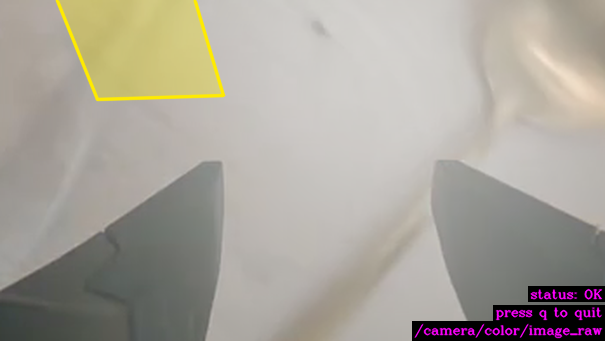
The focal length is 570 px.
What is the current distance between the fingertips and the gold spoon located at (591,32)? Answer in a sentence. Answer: From the end effector fingertips to the gold spoon located at (591,32) it is 8.0 cm.
